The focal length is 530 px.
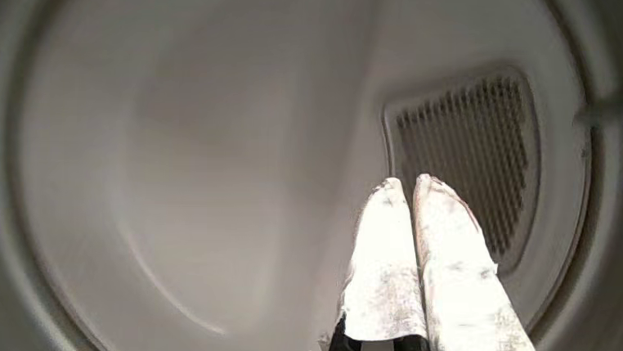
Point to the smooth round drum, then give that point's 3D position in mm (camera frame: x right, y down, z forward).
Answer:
(208, 190), at (-105, 16, 573)

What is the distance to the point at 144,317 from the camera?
582mm

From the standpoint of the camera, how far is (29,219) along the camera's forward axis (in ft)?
1.78

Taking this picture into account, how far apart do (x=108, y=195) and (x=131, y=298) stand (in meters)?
0.11

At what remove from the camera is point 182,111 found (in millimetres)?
556

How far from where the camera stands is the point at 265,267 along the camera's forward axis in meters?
0.59

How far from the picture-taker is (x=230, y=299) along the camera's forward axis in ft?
1.93

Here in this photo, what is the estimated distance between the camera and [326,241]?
589mm

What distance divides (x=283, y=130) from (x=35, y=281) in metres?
0.28

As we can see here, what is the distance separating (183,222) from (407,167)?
0.800ft

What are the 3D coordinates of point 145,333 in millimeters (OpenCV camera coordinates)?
(-176, 169, 582)

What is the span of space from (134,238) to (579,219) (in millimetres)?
464

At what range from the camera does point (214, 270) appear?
0.58m

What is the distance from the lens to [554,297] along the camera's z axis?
1.817 ft

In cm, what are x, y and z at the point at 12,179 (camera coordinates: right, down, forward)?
(-28.3, 0.5, 54.2)
